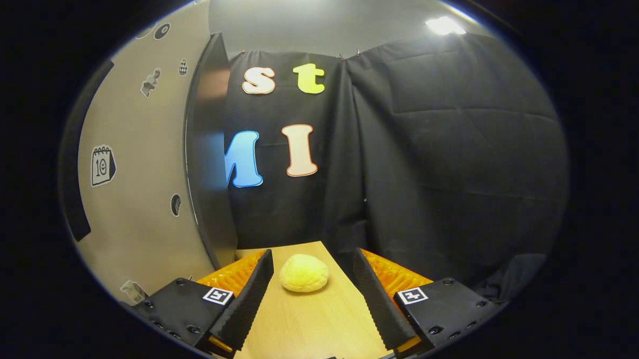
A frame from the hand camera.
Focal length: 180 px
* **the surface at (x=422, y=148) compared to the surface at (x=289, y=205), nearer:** The surface at (x=422, y=148)
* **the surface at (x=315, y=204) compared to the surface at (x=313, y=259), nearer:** The surface at (x=313, y=259)
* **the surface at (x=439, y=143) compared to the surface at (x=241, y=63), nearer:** The surface at (x=439, y=143)
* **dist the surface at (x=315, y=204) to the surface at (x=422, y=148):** 0.57 metres
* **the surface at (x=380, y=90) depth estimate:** 0.72 metres
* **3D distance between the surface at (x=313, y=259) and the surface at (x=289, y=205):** 0.32 metres
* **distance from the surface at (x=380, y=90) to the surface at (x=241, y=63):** 0.80 metres
